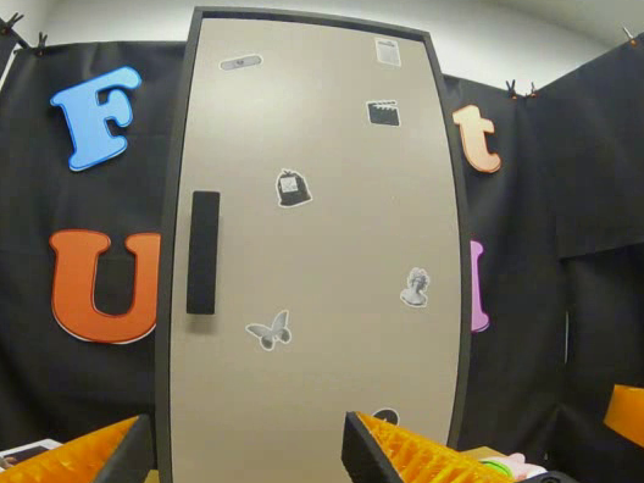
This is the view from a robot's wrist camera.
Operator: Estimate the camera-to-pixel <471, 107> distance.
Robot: 118.4 cm.
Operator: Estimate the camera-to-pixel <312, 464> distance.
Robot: 40.1 cm.
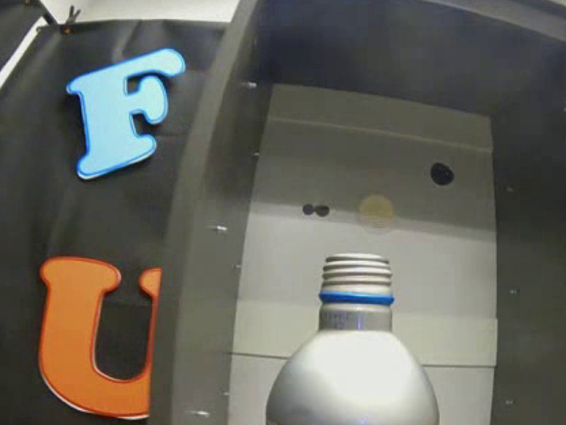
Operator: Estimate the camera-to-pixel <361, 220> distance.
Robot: 56.9 cm.
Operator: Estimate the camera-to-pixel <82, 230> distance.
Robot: 73.4 cm.
